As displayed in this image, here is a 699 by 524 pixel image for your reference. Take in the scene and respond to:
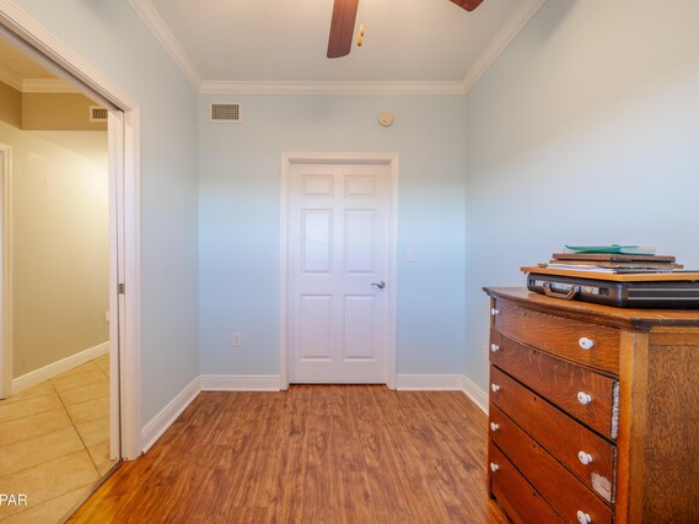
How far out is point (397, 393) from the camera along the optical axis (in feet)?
8.45

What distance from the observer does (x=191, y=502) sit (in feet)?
4.48

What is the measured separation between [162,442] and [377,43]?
3013 mm

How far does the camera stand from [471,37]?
6.81 ft

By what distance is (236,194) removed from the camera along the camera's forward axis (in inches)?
98.6

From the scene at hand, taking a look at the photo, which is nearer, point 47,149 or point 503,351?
point 503,351

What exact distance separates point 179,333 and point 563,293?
2.34 meters

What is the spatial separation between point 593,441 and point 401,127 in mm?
2415

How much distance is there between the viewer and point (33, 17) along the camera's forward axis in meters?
1.05

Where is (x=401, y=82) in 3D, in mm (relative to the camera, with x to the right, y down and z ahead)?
(427, -1527, 2543)

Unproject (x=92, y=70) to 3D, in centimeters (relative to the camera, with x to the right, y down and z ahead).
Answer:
(-121, -90, 131)

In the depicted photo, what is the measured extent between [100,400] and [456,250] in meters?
3.22

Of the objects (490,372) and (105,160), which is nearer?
(490,372)

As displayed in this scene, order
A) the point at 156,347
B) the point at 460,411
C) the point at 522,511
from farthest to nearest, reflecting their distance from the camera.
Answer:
the point at 460,411, the point at 156,347, the point at 522,511

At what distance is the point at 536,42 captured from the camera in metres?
1.78

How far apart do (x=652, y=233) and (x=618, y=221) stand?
15 centimetres

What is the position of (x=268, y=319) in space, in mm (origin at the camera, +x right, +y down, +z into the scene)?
(-729, 511, 2572)

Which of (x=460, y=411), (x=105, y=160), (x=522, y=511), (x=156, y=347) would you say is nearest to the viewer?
(x=522, y=511)

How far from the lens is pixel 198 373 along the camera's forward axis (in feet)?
8.15

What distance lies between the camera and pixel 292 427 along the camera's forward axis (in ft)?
6.55

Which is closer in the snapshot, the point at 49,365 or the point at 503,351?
the point at 503,351

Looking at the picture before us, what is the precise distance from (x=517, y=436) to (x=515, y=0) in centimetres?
232

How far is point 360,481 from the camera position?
1.56 meters
